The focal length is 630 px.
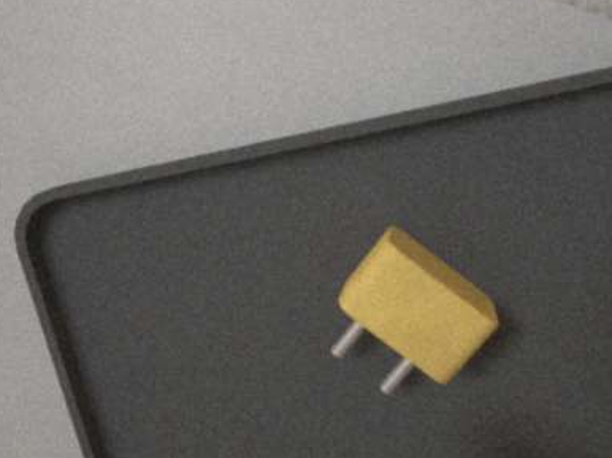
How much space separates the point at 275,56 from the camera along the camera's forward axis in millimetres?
196

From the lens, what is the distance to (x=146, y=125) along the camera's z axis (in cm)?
20.9

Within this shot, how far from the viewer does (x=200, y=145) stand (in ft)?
0.680

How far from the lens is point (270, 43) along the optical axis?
19.5 cm

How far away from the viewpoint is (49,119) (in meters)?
0.215

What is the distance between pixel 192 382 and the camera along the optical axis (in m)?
0.225
